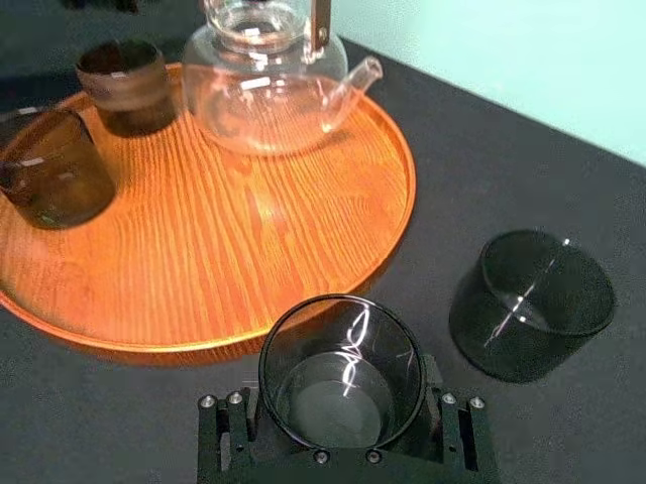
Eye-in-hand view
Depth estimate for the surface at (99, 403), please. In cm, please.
21
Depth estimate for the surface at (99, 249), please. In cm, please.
27
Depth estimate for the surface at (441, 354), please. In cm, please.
23
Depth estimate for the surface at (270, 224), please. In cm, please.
29
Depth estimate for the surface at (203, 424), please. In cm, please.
15
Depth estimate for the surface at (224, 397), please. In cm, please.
21
